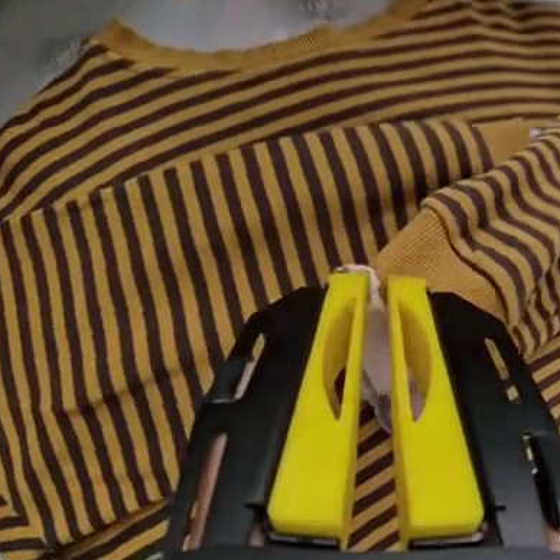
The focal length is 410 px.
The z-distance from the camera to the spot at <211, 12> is 26.2 cm.
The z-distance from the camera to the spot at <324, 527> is 6.1 cm.
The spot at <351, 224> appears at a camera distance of 23.1 cm.
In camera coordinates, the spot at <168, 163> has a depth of 23.9 cm.
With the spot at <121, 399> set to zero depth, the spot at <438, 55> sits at 4.4 cm.
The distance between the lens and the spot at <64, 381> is 21.0 cm.
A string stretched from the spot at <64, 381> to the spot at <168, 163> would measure 13.6 cm.
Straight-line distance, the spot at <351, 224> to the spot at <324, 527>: 18.9 cm.
